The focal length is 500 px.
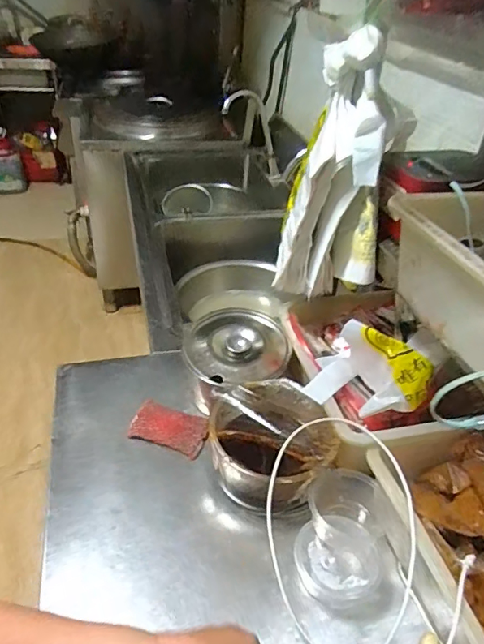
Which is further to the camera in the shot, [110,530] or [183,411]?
[183,411]

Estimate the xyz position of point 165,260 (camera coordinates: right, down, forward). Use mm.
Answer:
(-219, -175, 1416)

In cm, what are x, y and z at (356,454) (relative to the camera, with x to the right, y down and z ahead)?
(15.5, 18.0, 67.3)

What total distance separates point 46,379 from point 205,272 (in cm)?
90.4

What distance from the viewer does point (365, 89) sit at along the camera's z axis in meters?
0.669

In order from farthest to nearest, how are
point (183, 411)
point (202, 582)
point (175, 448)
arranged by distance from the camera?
point (183, 411), point (175, 448), point (202, 582)

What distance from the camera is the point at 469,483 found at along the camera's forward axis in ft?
2.151

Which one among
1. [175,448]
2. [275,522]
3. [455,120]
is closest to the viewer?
[275,522]

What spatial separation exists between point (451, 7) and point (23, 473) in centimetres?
161.3

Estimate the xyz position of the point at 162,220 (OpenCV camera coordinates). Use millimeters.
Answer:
(-226, -288, 1401)

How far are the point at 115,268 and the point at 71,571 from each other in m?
1.975

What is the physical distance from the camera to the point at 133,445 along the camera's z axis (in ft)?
2.499

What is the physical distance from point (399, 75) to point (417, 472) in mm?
813

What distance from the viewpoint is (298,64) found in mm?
1677

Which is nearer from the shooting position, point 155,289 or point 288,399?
point 288,399

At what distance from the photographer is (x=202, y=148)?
1902mm

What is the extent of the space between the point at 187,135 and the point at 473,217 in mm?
1528

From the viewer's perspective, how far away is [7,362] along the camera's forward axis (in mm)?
2080

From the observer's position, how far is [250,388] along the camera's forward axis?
74.8 centimetres

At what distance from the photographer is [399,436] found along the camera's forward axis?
0.656 metres

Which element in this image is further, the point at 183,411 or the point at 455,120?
the point at 455,120

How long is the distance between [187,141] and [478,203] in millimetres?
1486

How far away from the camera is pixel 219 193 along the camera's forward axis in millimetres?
1767
